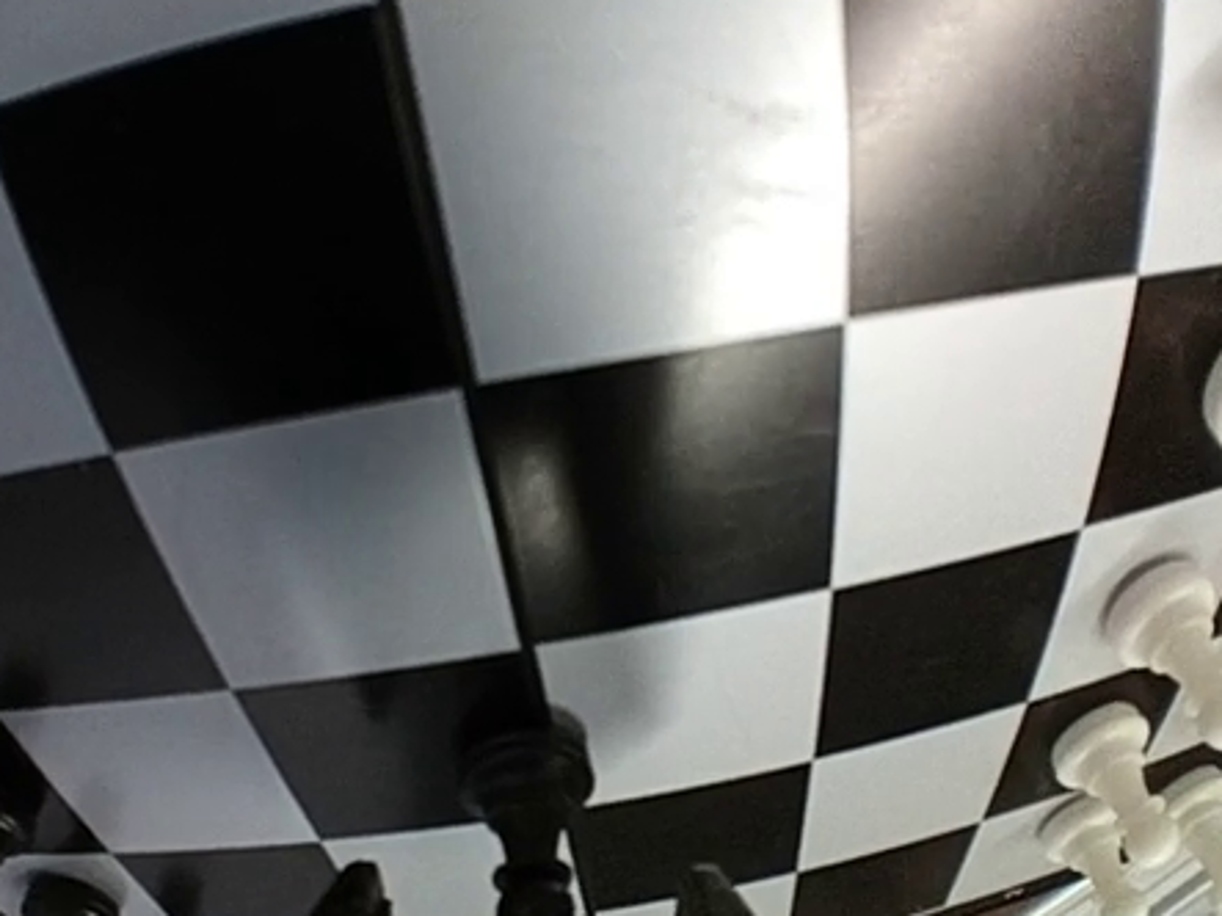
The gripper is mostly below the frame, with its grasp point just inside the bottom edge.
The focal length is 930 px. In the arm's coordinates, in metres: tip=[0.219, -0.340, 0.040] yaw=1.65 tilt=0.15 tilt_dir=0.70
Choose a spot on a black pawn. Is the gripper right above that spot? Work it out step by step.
Black pawn: at (528, 779)
Where the gripper would land: (532, 909)
Offset right in the image ≈ 0.001 m
Offset up in the image ≈ 0.011 m
Image right, in the arm's axes = (cos(yaw), sin(yaw)) = (cos(1.65), sin(1.65)) = (-0.079, 0.997)
Image up, in the arm's axes = (-sin(yaw), cos(yaw)) = (-0.997, -0.079)
Move = offset right * image right + offset up * image up = 0.001 * (-0.079, 0.997) + 0.011 * (-0.997, -0.079) = (-0.011, 0.000) m
New position = tip + move = (0.219, -0.340) + (-0.011, 0.000) = (0.208, -0.340) m
Distance to move = sqrt((-0.011)^2 + 0.000^2) = 0.011 m
Lined up (within 0.02 m)? 0.011 < 0.02, so yes
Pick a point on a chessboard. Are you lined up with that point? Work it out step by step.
Chessboard: at (362, 241)
Where the gripper would land: (532, 909)
Offset right in the image ≈ -0.011 m
Offset up in the image ≈ 0.070 m
Image right, in the arm's axes = (cos(yaw), sin(yaw)) = (cos(1.65), sin(1.65)) = (-0.079, 0.997)
Image up, in the arm's axes = (-sin(yaw), cos(yaw)) = (-0.997, -0.079)
Move = offset right * image right + offset up * image up = -0.011 * (-0.079, 0.997) + 0.070 * (-0.997, -0.079) = (-0.069, -0.016) m
New position = tip + move = (0.219, -0.340) + (-0.069, -0.016) = (0.150, -0.356) m
Distance to move = sqrt((-0.069)^2 + (-0.016)^2) = 0.071 m
Lined up (within 0.02 m)? 0.071 >= 0.02, so no
